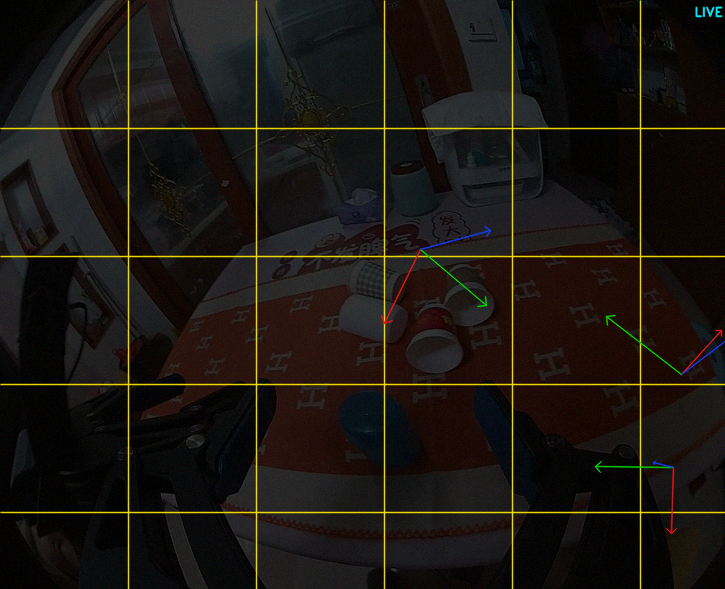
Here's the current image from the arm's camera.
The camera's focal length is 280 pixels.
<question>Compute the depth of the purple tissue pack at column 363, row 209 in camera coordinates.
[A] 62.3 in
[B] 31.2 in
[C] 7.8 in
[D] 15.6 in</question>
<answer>B</answer>
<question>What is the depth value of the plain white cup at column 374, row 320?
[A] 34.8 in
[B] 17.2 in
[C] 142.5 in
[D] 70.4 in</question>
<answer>B</answer>
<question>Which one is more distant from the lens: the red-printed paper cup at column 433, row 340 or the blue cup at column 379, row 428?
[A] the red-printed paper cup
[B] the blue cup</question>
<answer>A</answer>
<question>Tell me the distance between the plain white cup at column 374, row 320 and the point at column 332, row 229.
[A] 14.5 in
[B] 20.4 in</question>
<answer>B</answer>
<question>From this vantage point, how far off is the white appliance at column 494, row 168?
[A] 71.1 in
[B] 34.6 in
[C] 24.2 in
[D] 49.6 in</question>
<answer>C</answer>
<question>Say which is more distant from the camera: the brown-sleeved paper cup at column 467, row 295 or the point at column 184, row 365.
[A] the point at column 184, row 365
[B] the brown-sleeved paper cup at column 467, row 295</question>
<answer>A</answer>
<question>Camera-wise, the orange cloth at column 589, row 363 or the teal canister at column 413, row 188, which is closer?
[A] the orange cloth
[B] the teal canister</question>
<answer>A</answer>
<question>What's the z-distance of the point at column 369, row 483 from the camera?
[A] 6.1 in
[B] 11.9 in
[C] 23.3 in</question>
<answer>B</answer>
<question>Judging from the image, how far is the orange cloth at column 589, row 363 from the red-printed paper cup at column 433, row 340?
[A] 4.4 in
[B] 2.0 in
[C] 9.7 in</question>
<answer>C</answer>
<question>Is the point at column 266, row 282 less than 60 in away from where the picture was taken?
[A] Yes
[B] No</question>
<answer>A</answer>
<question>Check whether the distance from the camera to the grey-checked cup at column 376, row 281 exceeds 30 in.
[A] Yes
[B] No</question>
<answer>B</answer>
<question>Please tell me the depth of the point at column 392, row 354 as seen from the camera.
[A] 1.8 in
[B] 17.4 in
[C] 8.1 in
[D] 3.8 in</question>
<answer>B</answer>
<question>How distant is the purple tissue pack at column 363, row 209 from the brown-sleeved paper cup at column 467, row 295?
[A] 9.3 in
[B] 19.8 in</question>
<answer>B</answer>
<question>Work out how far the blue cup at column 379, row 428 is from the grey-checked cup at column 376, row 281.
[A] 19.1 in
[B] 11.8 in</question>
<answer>B</answer>
